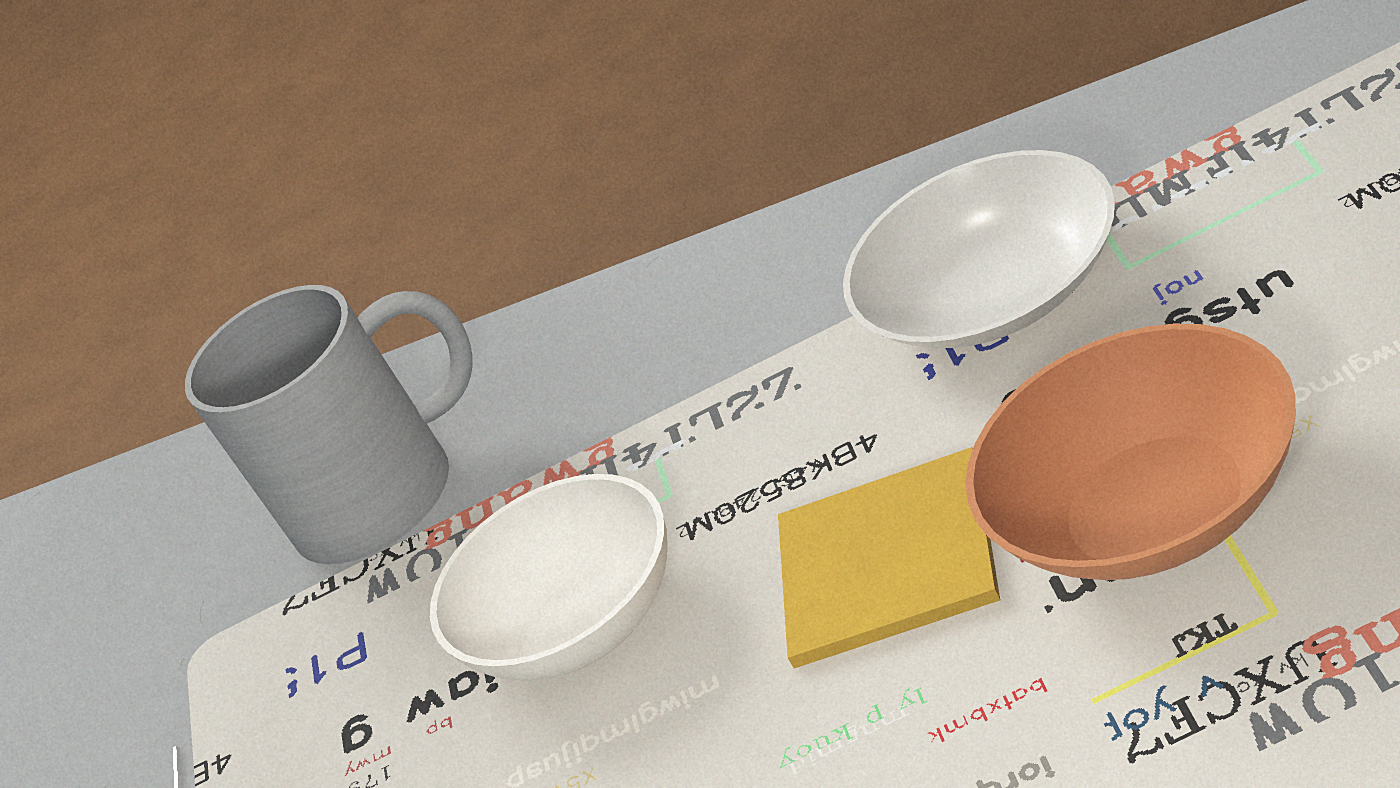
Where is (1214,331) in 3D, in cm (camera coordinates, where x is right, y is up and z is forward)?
(18.7, 2.3, 96.7)

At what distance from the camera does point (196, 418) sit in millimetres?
2684

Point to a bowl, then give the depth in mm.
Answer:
[980, 249], 1117 mm

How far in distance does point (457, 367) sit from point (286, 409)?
0.093 meters

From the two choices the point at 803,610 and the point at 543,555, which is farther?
the point at 543,555

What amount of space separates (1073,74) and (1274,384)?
5.168 ft

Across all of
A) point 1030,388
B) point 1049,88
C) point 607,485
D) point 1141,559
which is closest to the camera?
point 1141,559

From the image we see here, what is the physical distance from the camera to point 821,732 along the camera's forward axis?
0.949 metres

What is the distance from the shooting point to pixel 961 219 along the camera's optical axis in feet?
3.700

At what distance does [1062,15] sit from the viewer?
2.564 metres

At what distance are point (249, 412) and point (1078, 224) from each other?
1.152 ft

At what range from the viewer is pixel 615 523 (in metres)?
1.064

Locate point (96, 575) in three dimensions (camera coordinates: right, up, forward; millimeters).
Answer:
(-279, -84, 1227)

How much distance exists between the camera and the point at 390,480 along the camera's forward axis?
113.5cm

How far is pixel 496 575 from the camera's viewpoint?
3.512 feet

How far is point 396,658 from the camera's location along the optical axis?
1084 mm

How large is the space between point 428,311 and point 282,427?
8.5 cm

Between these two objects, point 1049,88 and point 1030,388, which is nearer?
point 1030,388
